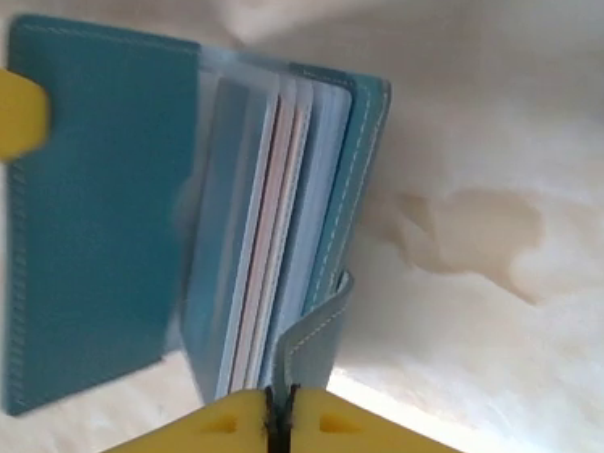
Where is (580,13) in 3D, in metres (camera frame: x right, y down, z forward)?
(0.068, -0.052, 0.154)

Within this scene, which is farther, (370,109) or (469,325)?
(469,325)

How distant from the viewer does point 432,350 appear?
18.4 cm

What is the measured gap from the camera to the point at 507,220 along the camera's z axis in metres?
0.169

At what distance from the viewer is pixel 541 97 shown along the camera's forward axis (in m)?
0.161

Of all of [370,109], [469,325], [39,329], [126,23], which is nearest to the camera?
[370,109]

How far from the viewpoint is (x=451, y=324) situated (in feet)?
0.592

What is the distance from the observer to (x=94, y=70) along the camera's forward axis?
15.9 cm

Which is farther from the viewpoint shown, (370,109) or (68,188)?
(68,188)

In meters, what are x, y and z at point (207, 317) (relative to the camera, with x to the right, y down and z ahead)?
(-0.025, 0.024, 0.171)

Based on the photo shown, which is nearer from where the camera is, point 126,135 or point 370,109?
point 370,109

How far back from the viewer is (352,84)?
0.441ft

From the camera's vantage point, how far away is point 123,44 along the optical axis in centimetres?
16.1

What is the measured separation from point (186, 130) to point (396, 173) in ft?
0.200

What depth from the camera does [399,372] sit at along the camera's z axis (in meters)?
0.190

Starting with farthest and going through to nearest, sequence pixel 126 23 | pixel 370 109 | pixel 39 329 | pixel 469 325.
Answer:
pixel 126 23
pixel 469 325
pixel 39 329
pixel 370 109

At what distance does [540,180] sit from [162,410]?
0.514 feet

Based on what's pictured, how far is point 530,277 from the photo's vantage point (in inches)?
6.64

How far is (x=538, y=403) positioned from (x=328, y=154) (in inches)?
3.59

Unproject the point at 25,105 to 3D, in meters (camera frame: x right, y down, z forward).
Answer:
(-0.067, -0.029, 0.150)

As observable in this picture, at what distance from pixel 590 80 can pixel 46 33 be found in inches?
5.31

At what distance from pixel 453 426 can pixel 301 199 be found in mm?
88

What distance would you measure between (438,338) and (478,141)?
0.056 m
